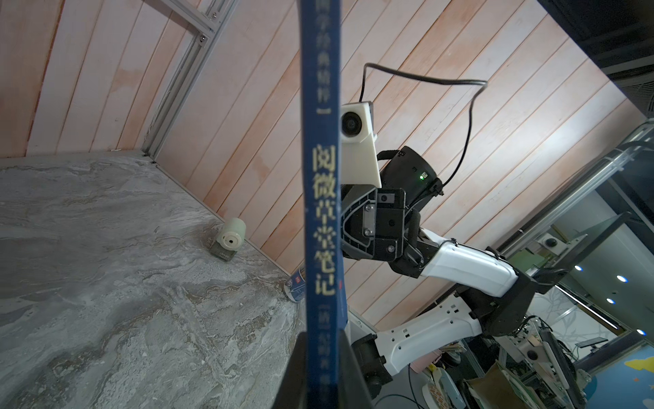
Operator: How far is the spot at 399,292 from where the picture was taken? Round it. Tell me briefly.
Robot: The depth of the spot at 399,292 is 78 centimetres.
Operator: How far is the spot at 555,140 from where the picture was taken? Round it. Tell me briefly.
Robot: The depth of the spot at 555,140 is 62 centimetres.
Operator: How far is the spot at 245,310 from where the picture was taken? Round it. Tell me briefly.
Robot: The depth of the spot at 245,310 is 50 centimetres.
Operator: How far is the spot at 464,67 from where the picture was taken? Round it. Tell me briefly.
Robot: The depth of the spot at 464,67 is 60 centimetres.
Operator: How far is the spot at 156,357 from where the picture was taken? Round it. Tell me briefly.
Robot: The depth of the spot at 156,357 is 34 centimetres.
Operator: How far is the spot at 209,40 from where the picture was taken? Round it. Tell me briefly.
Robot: The depth of the spot at 209,40 is 59 centimetres.
